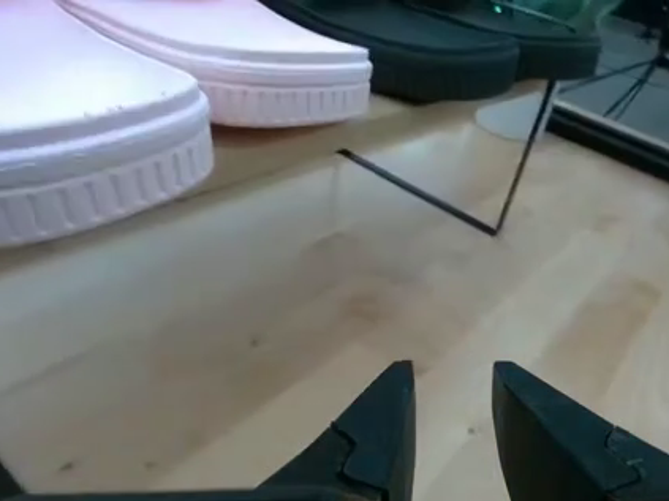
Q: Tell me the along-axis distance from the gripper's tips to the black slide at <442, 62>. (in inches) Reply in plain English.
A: In the pointing direction, the distance still to close between the jaws and the black slide at <442, 62> is 6.5 inches.
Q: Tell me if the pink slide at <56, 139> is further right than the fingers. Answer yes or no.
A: no
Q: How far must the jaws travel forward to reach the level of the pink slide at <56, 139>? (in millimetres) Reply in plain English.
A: To be level with the pink slide at <56, 139>, the gripper must still advance 11 millimetres.
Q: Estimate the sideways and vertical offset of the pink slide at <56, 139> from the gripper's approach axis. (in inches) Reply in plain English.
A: The sideways and vertical offset from the gripper's axis to the pink slide at <56, 139> is 3.2 inches to the left and 1.9 inches up.
